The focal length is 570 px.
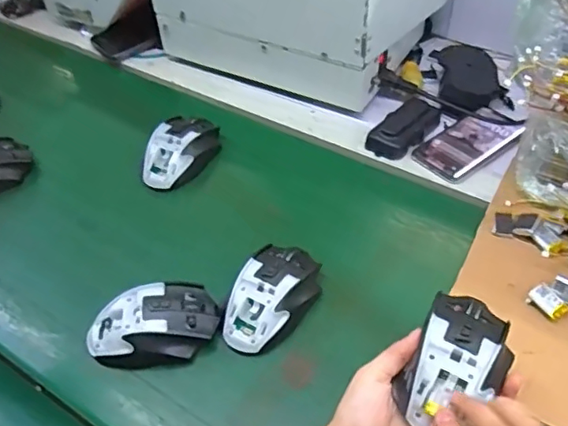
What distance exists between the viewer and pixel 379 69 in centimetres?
71.8

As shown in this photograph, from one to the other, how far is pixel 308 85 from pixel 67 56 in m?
0.538

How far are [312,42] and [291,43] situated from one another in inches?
1.35

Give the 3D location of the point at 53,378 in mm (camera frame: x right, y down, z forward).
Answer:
(-207, 149, 509)

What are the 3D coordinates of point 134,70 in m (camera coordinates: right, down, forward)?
(-0.225, -0.214, 0.850)

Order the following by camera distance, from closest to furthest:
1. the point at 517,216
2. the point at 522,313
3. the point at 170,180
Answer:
1. the point at 522,313
2. the point at 517,216
3. the point at 170,180

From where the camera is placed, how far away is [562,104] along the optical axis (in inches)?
20.38

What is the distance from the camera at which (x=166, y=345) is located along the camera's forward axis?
503mm

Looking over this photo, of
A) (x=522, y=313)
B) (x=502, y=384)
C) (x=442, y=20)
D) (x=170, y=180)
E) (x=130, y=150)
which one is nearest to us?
(x=502, y=384)

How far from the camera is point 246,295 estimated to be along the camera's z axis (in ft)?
1.689

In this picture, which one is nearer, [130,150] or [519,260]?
[519,260]

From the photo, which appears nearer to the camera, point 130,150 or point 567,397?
point 567,397

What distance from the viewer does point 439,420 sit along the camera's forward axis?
0.364 meters

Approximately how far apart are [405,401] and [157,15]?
628 millimetres

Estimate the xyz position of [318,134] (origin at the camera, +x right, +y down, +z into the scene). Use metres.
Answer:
(0.044, -0.101, 0.725)

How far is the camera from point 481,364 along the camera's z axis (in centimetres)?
39.4

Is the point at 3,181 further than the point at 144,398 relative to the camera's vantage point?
Yes

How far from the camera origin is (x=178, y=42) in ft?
2.657

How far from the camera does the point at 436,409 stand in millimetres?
372

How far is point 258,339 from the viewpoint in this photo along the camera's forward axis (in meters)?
0.504

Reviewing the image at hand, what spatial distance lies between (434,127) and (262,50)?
0.242 metres

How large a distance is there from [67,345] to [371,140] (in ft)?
1.313

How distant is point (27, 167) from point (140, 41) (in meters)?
0.288
